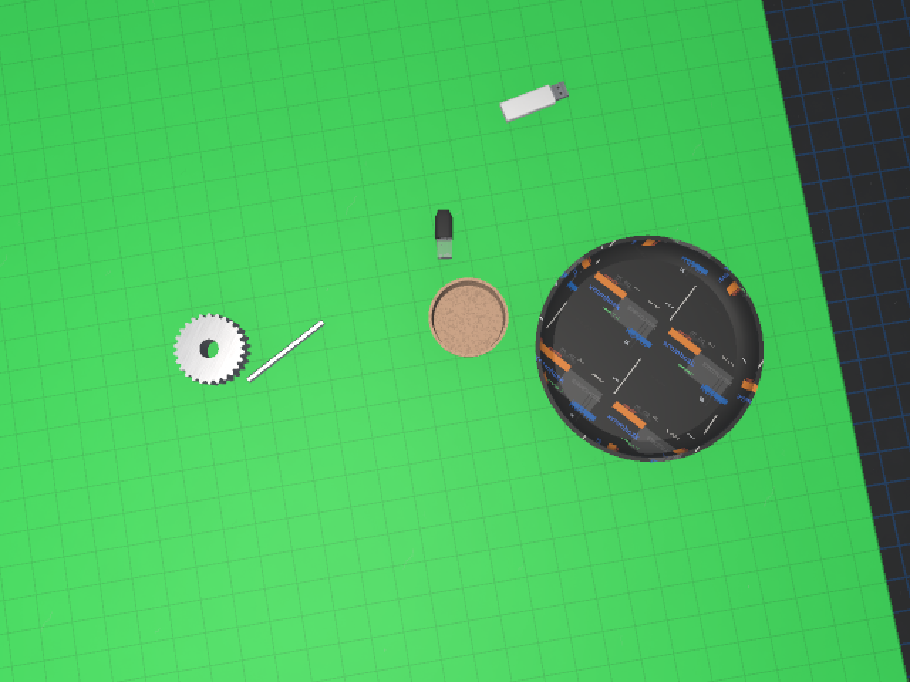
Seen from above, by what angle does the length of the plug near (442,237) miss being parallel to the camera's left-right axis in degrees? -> 88
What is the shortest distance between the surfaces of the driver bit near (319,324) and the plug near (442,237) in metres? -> 0.10
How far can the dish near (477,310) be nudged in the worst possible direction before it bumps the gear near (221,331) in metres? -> 0.14
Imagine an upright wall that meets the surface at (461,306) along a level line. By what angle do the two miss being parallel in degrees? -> 90
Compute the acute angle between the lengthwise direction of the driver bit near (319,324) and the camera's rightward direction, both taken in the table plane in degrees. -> 38
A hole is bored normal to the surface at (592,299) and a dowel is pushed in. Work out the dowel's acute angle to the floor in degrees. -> 90
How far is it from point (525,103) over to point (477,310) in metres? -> 0.17
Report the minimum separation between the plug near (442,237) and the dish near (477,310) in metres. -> 0.02
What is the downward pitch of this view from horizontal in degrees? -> 85
